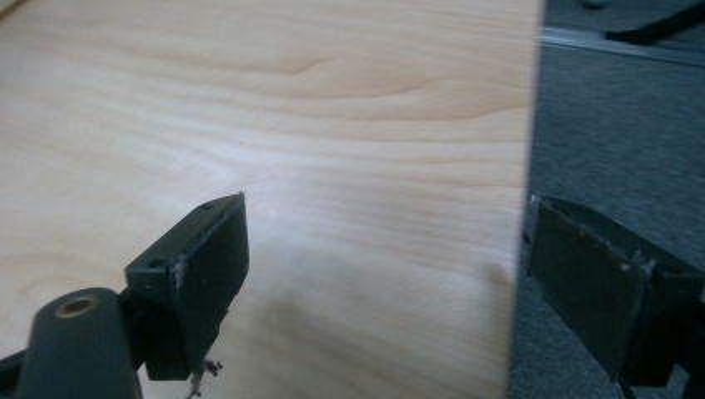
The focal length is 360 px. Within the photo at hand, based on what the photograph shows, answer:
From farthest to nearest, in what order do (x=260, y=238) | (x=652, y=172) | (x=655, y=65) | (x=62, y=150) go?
1. (x=655, y=65)
2. (x=652, y=172)
3. (x=62, y=150)
4. (x=260, y=238)

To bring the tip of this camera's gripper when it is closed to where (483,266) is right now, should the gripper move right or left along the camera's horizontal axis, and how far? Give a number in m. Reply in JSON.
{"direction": "right", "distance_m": 0.032}

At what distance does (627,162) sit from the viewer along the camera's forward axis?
35.11 inches

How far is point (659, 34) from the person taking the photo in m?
1.049

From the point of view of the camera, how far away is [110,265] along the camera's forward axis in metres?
0.121

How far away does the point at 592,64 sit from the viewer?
1074 millimetres

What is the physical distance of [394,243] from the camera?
0.119m

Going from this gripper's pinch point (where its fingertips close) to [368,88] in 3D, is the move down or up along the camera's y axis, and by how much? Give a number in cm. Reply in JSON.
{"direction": "up", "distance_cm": 5.5}

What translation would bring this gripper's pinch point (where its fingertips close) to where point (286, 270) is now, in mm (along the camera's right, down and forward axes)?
(-30, 16, 4)

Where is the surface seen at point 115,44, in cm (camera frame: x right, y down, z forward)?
(-12.2, -8.0, 18.6)

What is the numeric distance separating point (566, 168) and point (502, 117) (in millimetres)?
887

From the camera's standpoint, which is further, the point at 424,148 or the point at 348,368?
the point at 424,148

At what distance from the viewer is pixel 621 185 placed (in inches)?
33.81

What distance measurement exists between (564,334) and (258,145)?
0.805 metres

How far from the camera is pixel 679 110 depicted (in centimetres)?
96.3

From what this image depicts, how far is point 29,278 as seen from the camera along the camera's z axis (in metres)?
0.120

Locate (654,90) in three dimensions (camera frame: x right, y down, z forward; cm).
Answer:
(84.7, -30.4, 100.5)

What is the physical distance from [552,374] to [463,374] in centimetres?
76.0

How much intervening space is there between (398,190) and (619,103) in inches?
45.27

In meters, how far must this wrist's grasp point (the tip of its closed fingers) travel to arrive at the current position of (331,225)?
0.020

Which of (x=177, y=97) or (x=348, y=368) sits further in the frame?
(x=177, y=97)

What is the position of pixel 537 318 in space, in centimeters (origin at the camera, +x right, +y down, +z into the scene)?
(38.7, 24.9, 74.8)

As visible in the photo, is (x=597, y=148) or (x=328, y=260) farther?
(x=597, y=148)

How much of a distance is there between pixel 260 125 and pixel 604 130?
107.3cm

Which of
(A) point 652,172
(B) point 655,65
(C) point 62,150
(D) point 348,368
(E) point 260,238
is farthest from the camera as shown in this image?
(B) point 655,65

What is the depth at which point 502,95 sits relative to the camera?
0.151 m

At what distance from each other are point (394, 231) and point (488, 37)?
11.3 centimetres
